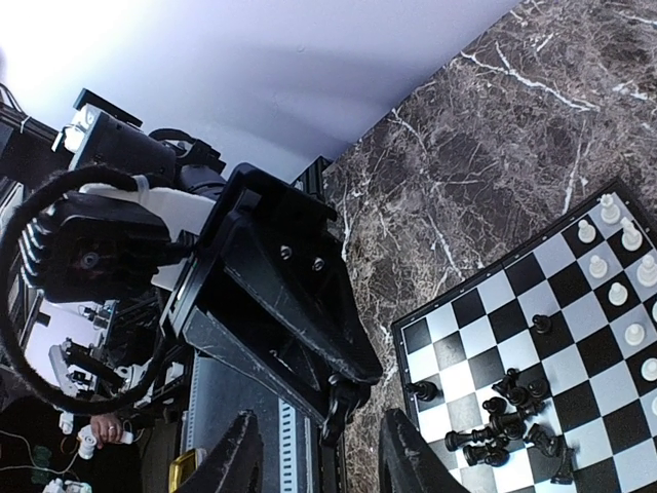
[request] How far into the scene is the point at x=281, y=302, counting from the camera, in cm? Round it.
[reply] around 13 cm
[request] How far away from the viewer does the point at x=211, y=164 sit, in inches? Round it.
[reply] around 10 in
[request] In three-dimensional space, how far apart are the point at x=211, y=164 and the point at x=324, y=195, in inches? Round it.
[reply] around 16 in
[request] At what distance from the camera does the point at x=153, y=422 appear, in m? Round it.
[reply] around 0.91 m
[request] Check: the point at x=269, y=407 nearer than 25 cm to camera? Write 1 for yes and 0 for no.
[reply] 0
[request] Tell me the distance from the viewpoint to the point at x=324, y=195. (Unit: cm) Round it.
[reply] around 65 cm
